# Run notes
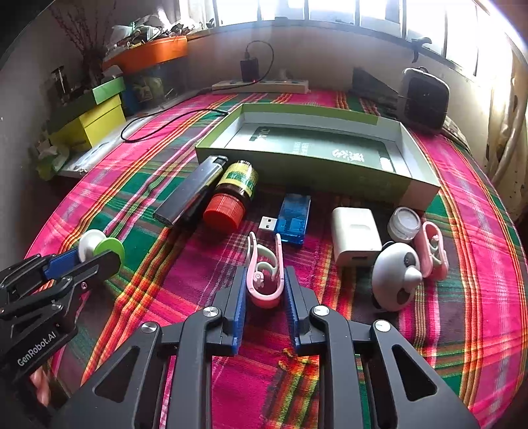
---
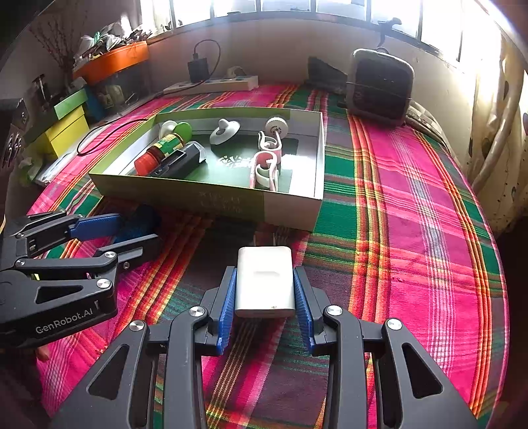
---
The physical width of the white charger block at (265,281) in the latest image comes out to 0.03 m.
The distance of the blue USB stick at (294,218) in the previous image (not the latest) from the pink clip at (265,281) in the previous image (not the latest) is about 0.05 m.
